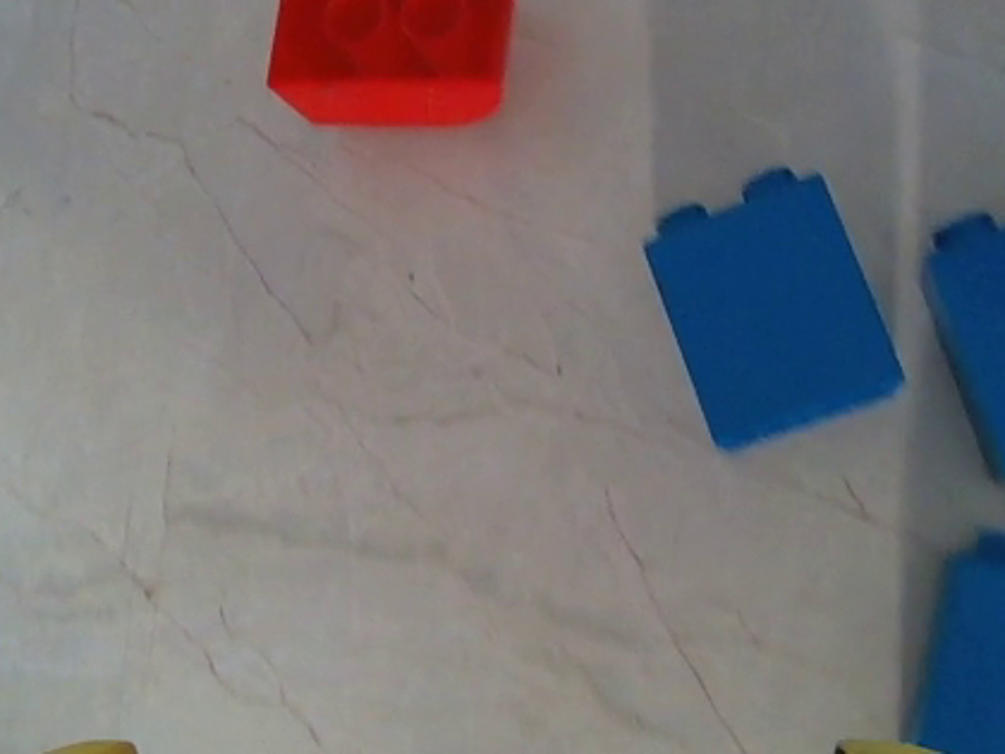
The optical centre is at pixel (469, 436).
Output the position of the blue bricks relative to the camera: x, y, z in centimeters, axes x right, y up, z backward.
Answer:
[5.0, 2.2, -15.6]
